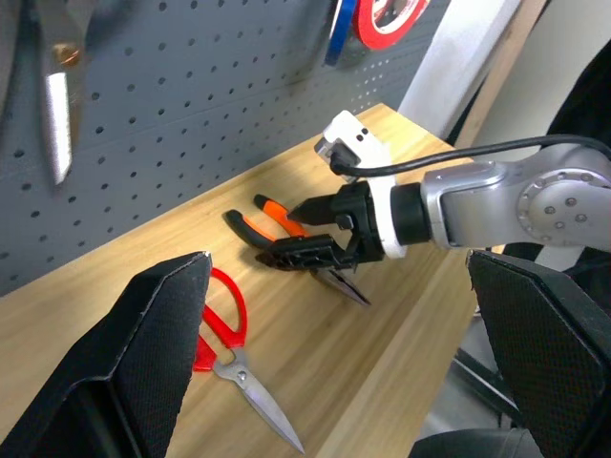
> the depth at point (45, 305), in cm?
about 27.1 centimetres
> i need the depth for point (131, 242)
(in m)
about 0.327 metres
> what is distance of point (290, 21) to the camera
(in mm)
about 334 millimetres
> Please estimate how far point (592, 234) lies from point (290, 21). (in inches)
about 11.4 inches
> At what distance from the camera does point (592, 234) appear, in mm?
about 235 millimetres
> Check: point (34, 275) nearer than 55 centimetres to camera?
yes
